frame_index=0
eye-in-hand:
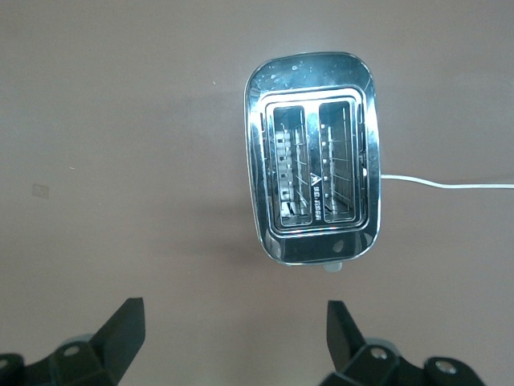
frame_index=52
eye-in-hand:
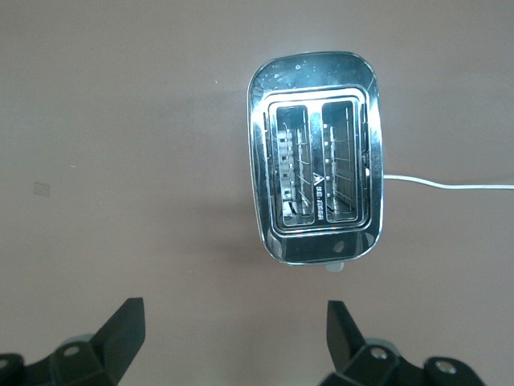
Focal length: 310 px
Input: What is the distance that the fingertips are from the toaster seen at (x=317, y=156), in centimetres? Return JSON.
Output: {"answer_cm": 23.6}
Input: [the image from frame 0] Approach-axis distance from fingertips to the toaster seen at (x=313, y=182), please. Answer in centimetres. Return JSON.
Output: {"answer_cm": 20.8}
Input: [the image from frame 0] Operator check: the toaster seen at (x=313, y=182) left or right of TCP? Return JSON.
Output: {"answer": "right"}
